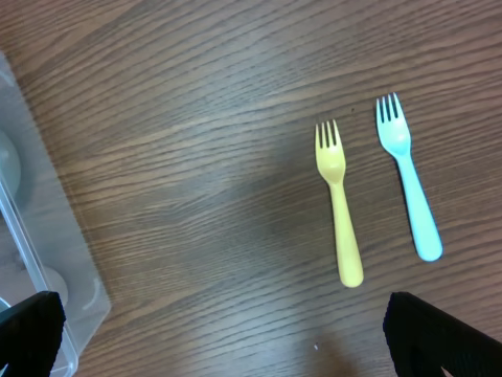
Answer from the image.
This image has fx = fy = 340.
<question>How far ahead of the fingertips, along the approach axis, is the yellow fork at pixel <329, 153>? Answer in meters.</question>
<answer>Estimated 0.222 m.</answer>
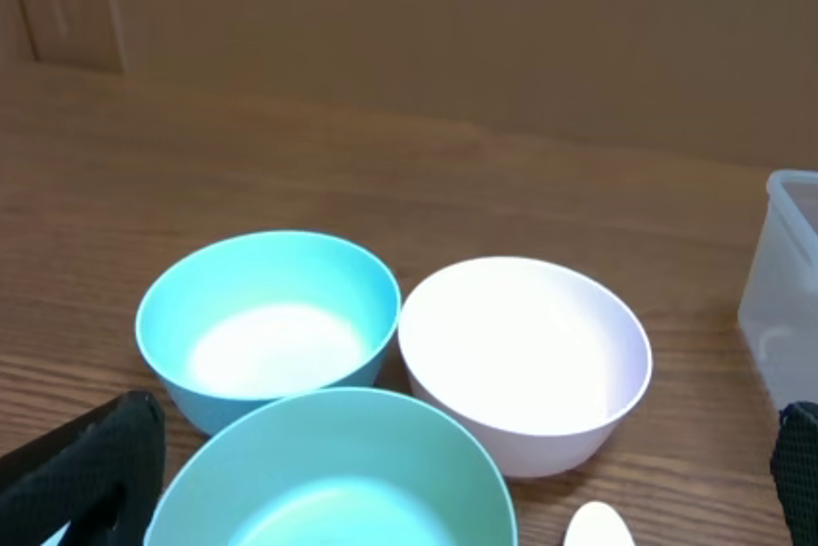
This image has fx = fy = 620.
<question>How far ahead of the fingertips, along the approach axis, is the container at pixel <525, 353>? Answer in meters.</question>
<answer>Estimated 0.200 m.</answer>
